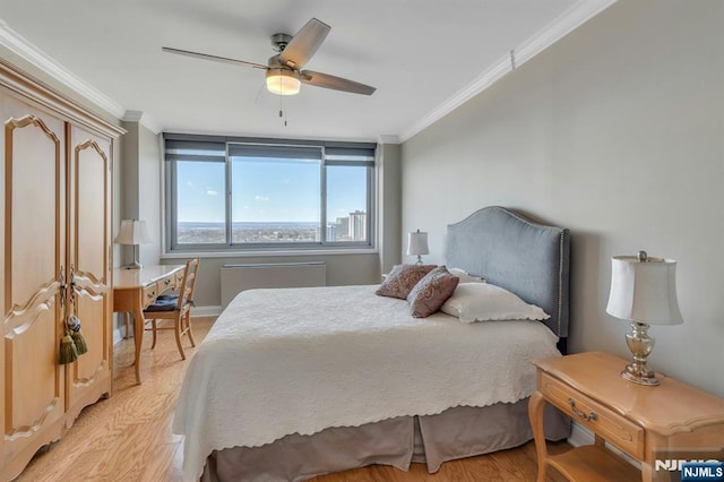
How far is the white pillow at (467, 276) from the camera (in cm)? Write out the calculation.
Opposite edges: (450, 269), (483, 282)
True span ~ 27.9 cm
Span in the image = sqrt((483 - 450)**2 + (282 - 269)**2) = 35 px
Focal length ~ 350 px
Depth = focal length * true span / span in the image = 350 * 27.9 / 35 = 279.0 cm
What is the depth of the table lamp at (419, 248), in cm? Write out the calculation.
Opposite edges: (418, 229), (418, 264)
True span ~ 37.1 cm
Span in the image = 264 - 229 = 35 px
Depth = focal length * true span / span in the image = 350 * 37.1 / 35 = 371.0 cm
